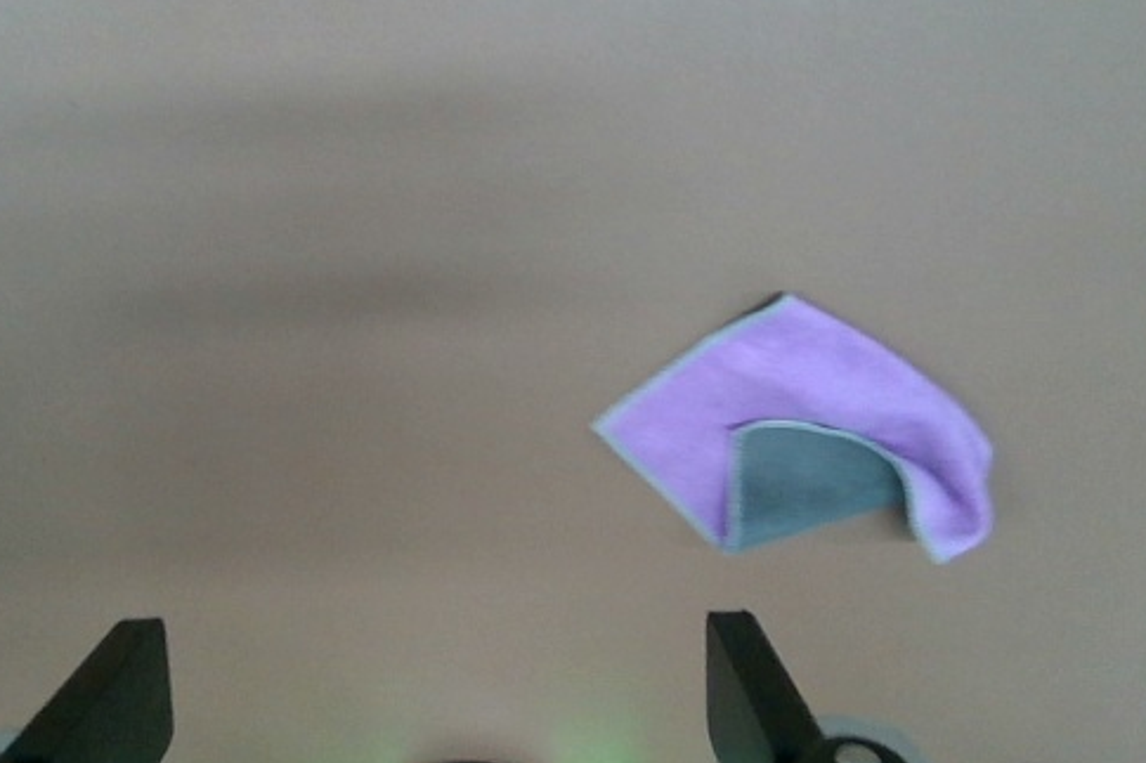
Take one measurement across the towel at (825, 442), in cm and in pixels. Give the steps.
Actual size ≈ 17.1 cm
Edges: (721, 550), (904, 361)
Size in pixels = √((904 - 721)² + (550 - 361)²) = 263 px
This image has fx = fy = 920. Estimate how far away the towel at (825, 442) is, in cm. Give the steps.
Distance from the camera = focal length × actual size / size in pixels = 920 × 17.1 / 263 = 59.8 cm
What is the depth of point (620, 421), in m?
0.604
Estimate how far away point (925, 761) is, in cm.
69.1
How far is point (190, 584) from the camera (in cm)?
66.2
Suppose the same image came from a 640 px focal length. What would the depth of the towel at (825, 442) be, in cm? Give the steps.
Distance from the camera = focal length × actual size / size in pixels = 640 × 17.1 / 263 = 41.6 cm
